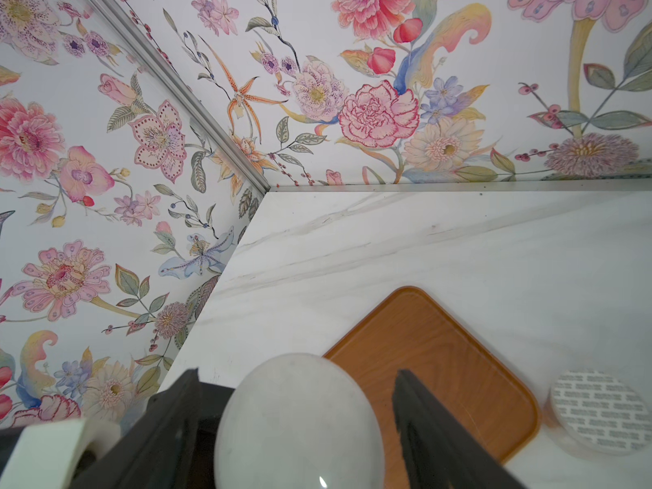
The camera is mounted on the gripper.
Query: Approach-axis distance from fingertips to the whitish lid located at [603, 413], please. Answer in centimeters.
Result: approx. 7.0 cm
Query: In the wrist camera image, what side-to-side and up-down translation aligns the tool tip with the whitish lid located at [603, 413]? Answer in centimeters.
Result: right by 23.4 cm, down by 12.0 cm
